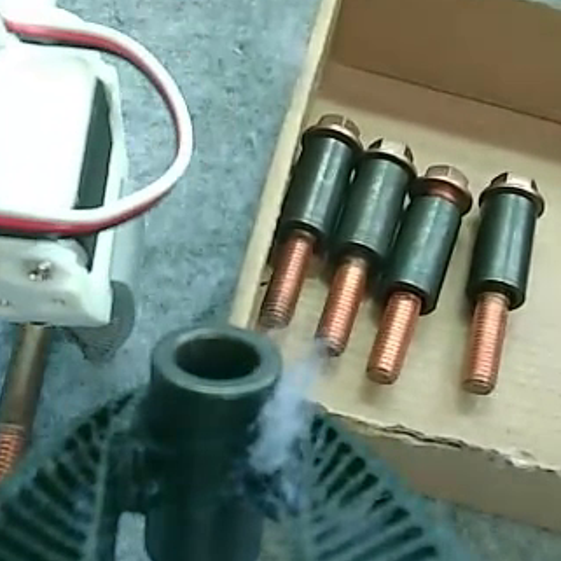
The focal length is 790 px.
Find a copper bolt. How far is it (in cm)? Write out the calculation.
Position in the image: (490, 311)
Edges: (479, 394), (493, 292)
Size in pixels = √((493 - 479)² + (394 - 292)²) = 103 px
Physical size ≈ 3.2 cm
Distance = focal length · physical size / size in pixels = 790 · 3.2 / 103 = 24.5 cm
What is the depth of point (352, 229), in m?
0.239
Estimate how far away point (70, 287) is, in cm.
12.7
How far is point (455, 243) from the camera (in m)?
0.260
